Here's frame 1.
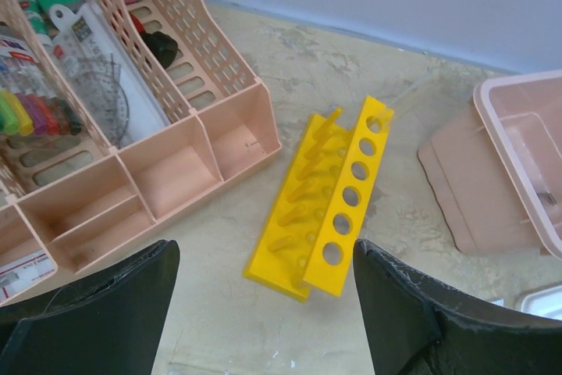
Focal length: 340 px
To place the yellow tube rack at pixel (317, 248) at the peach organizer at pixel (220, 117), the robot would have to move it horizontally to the left in the image.
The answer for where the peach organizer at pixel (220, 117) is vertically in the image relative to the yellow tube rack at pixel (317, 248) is up.
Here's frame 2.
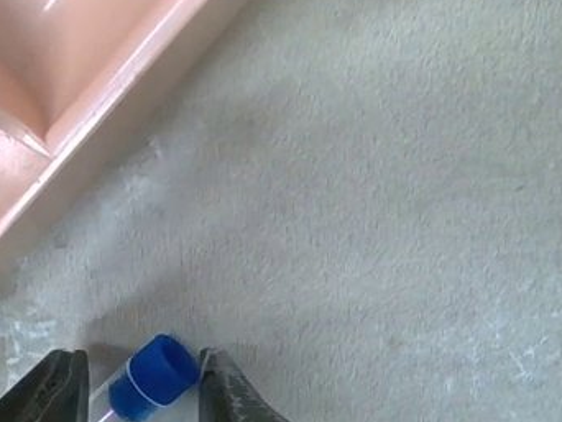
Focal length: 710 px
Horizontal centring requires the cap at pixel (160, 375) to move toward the right.
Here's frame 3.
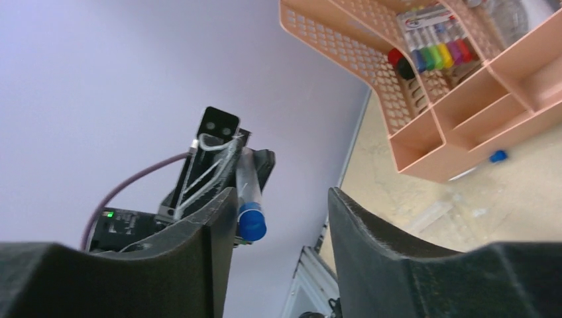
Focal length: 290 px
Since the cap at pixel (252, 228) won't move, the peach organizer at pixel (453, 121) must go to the left in the image to meet it.
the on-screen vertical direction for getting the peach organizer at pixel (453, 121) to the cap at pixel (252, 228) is down
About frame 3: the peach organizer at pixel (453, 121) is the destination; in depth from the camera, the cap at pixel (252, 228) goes farther
